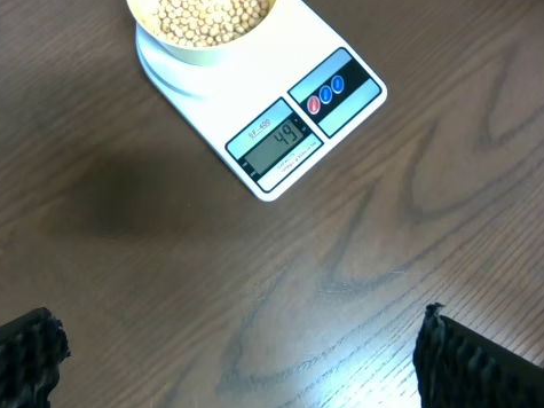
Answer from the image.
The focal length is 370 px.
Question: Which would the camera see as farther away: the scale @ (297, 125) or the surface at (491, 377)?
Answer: scale @ (297, 125)

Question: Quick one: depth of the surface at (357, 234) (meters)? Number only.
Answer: 0.326

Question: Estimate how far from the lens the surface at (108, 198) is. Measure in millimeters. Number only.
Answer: 319

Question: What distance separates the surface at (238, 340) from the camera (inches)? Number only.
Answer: 11.9

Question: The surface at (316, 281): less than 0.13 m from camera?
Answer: No

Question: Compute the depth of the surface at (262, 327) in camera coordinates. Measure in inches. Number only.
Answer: 12.0

